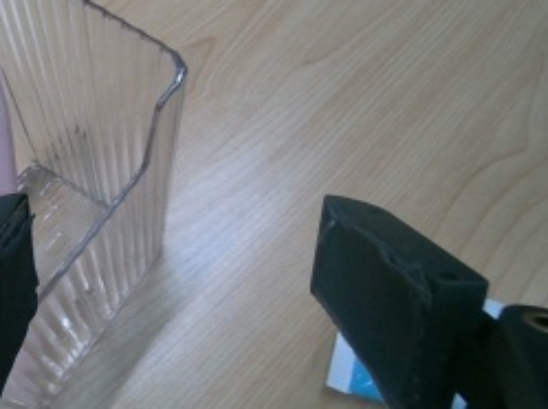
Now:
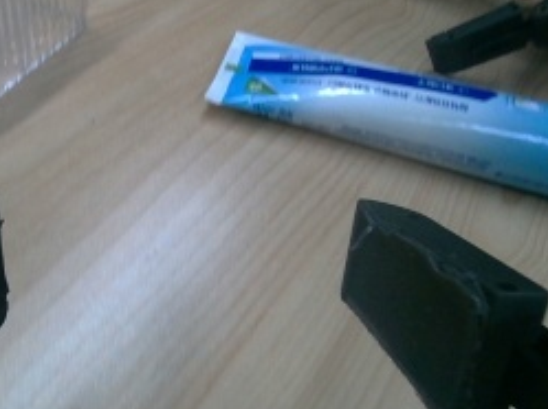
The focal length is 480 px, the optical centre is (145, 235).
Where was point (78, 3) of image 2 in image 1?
[155, 239]
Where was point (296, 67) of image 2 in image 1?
hidden
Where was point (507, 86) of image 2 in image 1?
out of view
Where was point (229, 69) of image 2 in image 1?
hidden
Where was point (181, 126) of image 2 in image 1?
out of view
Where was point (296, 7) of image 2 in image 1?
[428, 182]
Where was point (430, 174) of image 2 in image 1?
out of view
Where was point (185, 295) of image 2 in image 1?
out of view
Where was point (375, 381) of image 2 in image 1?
out of view
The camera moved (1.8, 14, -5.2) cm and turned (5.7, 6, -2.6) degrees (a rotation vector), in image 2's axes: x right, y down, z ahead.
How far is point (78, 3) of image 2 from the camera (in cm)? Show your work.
In image 1: (155, 239)
Lens distortion: small
Corrected for the turn = (155, 239) rotated by (-5.7, -6, 2.6) degrees = (103, 286)
Disparity in y = 286 - 3 = 283 px
Pixels from centre = 286 - 235 = 51 px
Depth = (focal length * move down - pixels from centre * move ahead) / disparity = (480 * 14 - 51 * (-5.2)) / 283 = (6720 - (-265.2)) / 283 = 6985.2 / 283 = 24.7 cm
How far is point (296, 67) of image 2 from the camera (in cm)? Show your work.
In image 1: hidden, so can't triangulate
Depth ~ 23.2 cm
